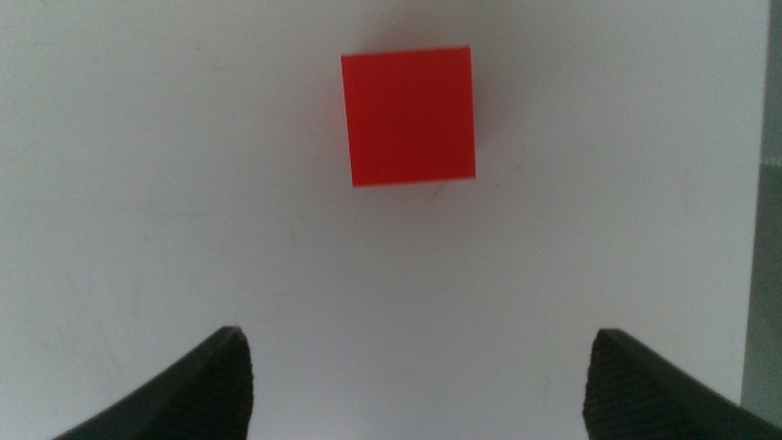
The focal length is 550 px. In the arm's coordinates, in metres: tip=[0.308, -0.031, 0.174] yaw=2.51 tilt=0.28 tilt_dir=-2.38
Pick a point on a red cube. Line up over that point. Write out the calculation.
Red cube: pixel (408, 87)
Going straight down, the gripper lands at: (388, 264)
Offset right in the image ~ 0.005 m
Offset up in the image ~ 0.076 m
Image right, in the arm's axes = (cos(yaw), sin(yaw)) = (cos(2.51), sin(2.51)) = (-0.807, 0.590)
Image up, in the arm's axes = (-sin(yaw), cos(yaw)) = (-0.590, -0.807)
Move = offset right * image right + offset up * image up = 0.005 * (-0.807, 0.590) + 0.076 * (-0.590, -0.807) = (-0.049, -0.058) m
New position = tip + move = (0.308, -0.031) + (-0.049, -0.058) = (0.259, -0.089) m
Distance to move = sqrt((-0.049)**2 + (-0.058)**2) = 0.076 m
Lined up already (within 0.02 m)? 0.076 >= 0.02, so no
